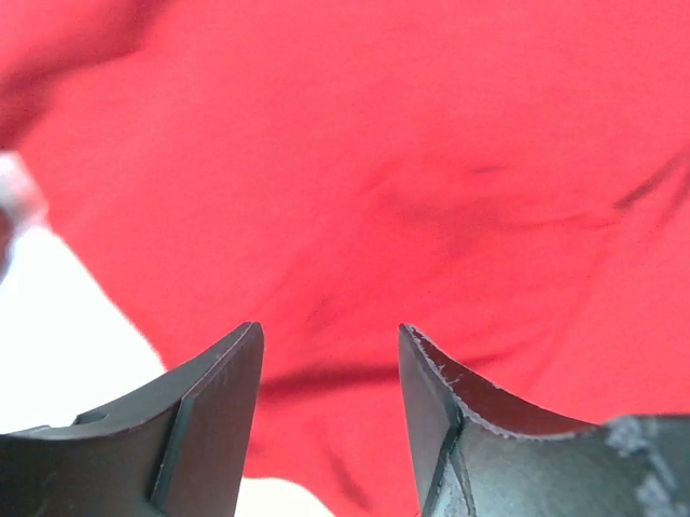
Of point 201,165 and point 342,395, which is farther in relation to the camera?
point 342,395

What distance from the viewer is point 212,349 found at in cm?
11.3

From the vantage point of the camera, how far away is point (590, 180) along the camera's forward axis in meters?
0.197

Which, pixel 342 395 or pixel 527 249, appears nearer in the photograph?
pixel 527 249

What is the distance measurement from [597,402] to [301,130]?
0.213m

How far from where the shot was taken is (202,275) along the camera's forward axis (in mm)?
241

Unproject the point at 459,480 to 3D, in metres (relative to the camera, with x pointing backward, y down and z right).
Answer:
(-0.070, 0.037, 0.018)

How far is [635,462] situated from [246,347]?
0.105 meters

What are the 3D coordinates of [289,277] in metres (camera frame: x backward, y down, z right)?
(-0.233, 0.009, -0.035)

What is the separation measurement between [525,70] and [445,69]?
36mm

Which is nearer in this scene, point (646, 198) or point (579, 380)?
point (646, 198)

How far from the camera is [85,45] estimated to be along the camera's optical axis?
21.5 centimetres

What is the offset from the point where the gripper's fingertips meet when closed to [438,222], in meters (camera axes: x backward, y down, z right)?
(-0.064, -0.044, 0.052)

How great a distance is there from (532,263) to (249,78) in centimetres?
16.9

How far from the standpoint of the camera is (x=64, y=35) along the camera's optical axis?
216 mm

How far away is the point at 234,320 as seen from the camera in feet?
0.804

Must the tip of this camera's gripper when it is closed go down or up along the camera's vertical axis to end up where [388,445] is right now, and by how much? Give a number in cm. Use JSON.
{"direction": "down", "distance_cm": 8.6}

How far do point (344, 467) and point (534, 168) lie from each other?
205 mm

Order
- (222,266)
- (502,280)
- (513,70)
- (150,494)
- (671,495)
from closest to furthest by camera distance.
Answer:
(671,495)
(150,494)
(513,70)
(502,280)
(222,266)

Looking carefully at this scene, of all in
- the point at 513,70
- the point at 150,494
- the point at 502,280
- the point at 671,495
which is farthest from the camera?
the point at 502,280

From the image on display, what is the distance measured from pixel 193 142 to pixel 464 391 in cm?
19.4

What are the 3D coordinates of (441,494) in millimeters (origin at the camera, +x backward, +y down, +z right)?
(-83, 46, 18)

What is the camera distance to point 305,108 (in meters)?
0.208

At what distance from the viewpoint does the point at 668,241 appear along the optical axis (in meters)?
0.198

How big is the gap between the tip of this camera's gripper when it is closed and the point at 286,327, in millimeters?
98

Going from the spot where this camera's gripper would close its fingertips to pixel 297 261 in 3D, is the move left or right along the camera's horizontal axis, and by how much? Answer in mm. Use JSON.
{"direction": "left", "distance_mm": 22}

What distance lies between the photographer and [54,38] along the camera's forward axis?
0.217m
